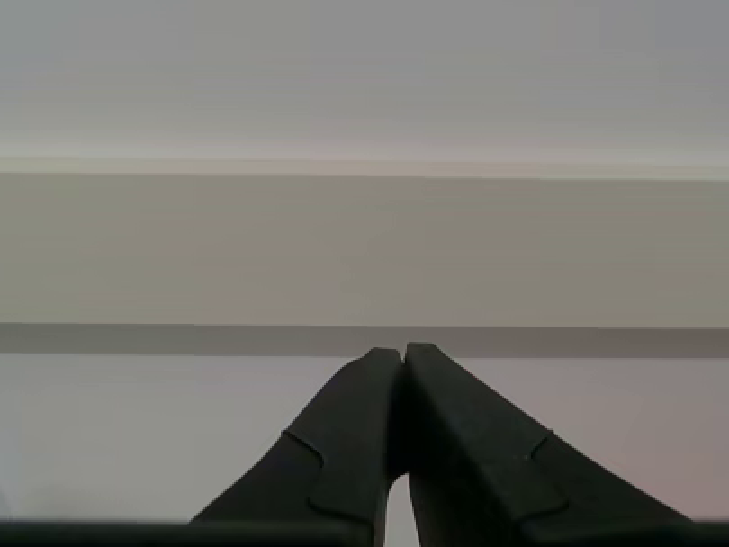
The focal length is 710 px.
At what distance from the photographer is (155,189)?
1.194ft

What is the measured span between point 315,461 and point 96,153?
0.34 metres

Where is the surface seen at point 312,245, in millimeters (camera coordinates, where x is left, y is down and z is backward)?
(29, -15, -384)

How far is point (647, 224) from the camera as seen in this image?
15.15 inches

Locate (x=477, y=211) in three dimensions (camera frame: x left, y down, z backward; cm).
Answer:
(-5.9, -3.3, -37.8)

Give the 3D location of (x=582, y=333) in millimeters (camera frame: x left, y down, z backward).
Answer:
(-126, 35, -420)

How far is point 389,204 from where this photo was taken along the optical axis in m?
0.37

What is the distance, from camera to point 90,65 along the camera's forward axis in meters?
0.35

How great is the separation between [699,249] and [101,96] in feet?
1.08

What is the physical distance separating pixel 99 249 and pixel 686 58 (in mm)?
326

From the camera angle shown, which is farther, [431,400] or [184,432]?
[184,432]

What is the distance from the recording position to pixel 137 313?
1.356 ft

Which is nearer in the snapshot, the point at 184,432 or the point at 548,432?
the point at 548,432

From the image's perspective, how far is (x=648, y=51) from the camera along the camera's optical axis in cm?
36.7

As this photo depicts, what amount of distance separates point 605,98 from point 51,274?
12.46 inches

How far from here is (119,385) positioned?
0.47m

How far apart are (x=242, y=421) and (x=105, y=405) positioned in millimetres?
116

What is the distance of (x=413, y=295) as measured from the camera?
400 mm

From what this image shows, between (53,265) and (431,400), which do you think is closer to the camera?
(431,400)

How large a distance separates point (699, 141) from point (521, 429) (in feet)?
1.18

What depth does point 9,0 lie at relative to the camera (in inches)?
13.20
